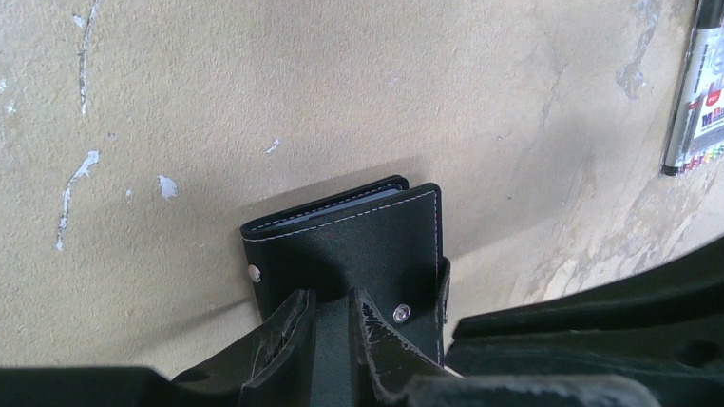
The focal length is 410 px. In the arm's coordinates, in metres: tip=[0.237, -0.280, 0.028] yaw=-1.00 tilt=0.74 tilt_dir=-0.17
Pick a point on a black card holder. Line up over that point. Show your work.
Black card holder: at (356, 239)
Going straight down, the gripper lands at: (323, 290)
Offset right in the image ≈ 0.014 m
Offset up in the image ≈ 0.017 m
Image right, in the arm's axes = (cos(yaw), sin(yaw)) = (cos(-1.00), sin(-1.00)) = (0.540, -0.841)
Image up, in the arm's axes = (-sin(yaw), cos(yaw)) = (0.841, 0.540)
Move = offset right * image right + offset up * image up = 0.014 * (0.540, -0.841) + 0.017 * (0.841, 0.540) = (0.022, -0.003) m
Goal = tip + move = (0.237, -0.280) + (0.022, -0.003) = (0.259, -0.283) m
Length of the move = sqrt(0.022^2 + (-0.003)^2) = 0.022 m
Lined up already (within 0.02 m)? 0.022 >= 0.02, so no
